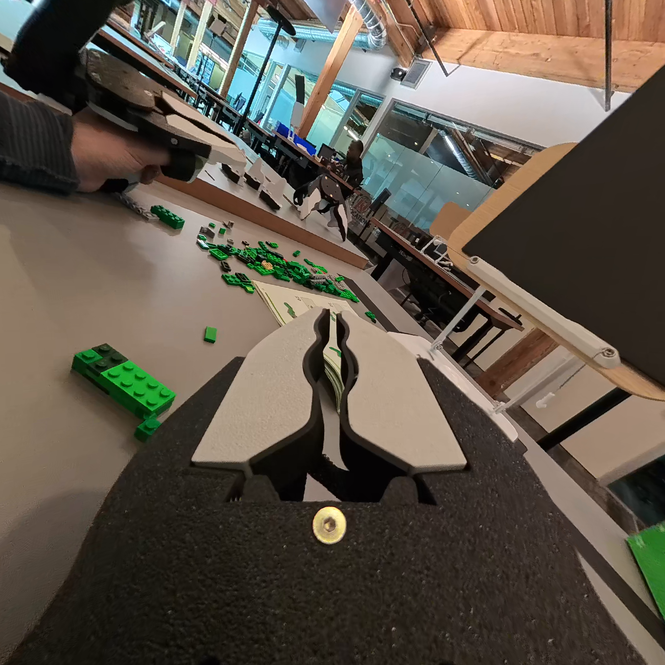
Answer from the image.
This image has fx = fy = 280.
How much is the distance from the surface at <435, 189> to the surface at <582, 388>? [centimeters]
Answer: About 330.5 centimeters.
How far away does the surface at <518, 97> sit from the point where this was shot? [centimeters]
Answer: About 356.4 centimeters.
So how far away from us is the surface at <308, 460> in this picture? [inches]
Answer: About 2.9 inches.
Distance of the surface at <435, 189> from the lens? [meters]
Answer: About 4.338 meters.
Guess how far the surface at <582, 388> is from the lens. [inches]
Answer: About 115.1 inches.
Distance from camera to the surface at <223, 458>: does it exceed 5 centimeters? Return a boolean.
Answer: True
